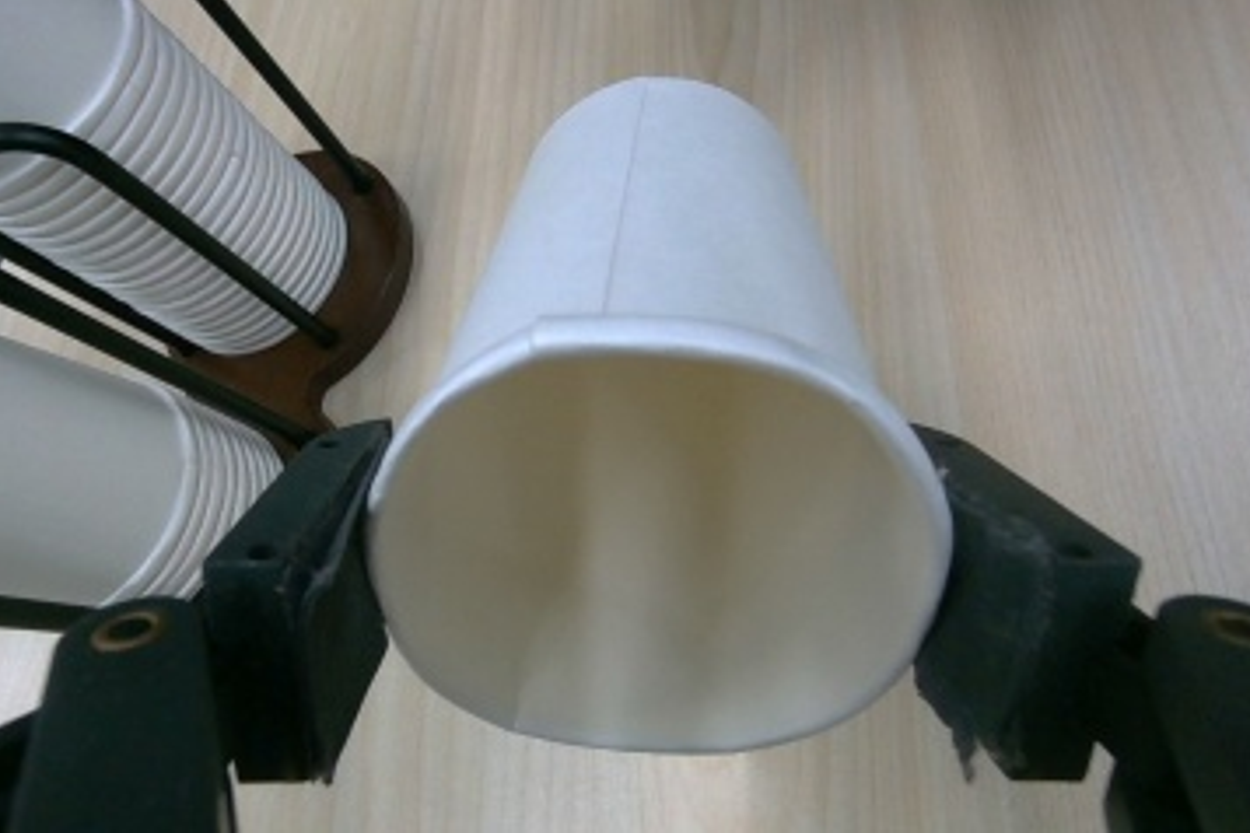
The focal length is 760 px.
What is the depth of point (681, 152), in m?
0.09
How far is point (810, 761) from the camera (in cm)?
18.3
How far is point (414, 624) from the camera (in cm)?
8.5
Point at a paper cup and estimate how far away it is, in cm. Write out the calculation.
Pixel: (730, 628)
Edges: (560, 739), (814, 224)
Span in the image = √((814 - 560)² + (739 - 224)²) = 574 px
Real span ≈ 6.9 cm
Distance = focal length · real span / span in the image = 760 · 6.9 / 574 = 9.1 cm
